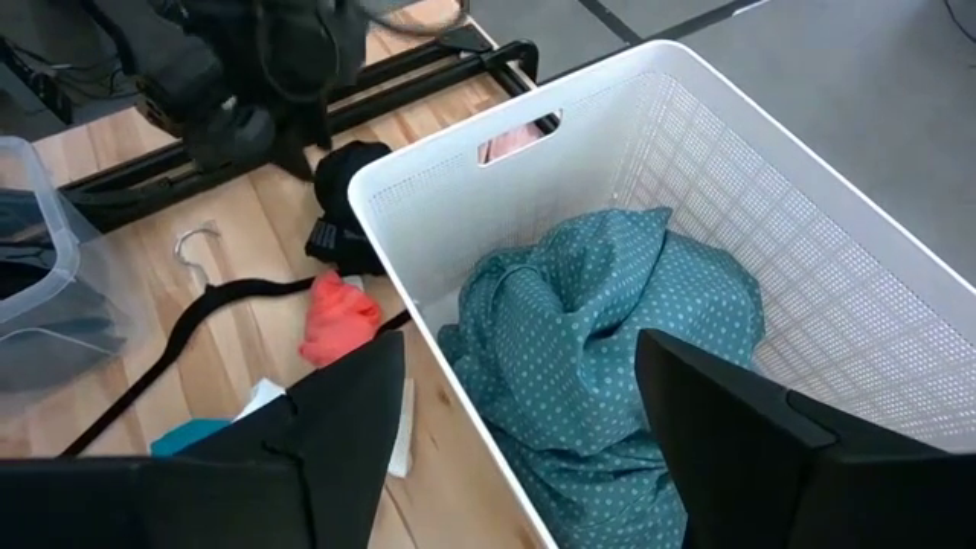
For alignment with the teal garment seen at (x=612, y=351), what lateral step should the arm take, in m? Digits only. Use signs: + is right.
0.064

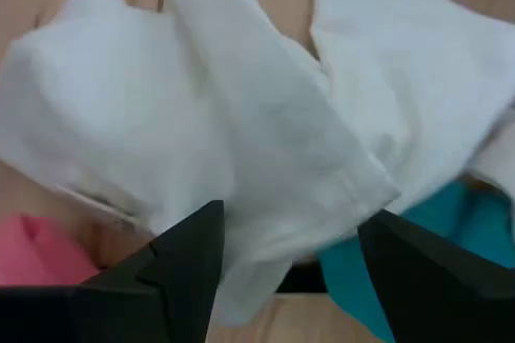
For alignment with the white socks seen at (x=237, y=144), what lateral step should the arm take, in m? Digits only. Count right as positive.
-0.018

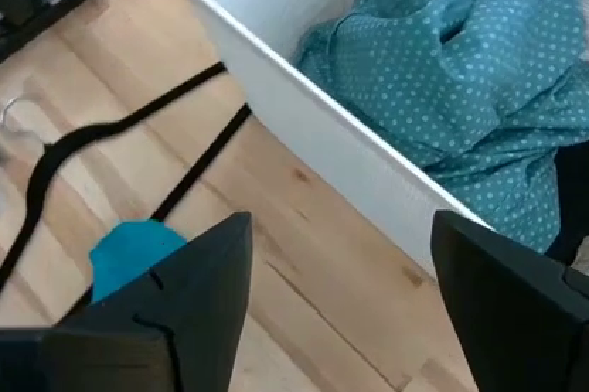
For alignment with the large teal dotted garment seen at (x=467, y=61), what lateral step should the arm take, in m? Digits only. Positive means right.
0.083

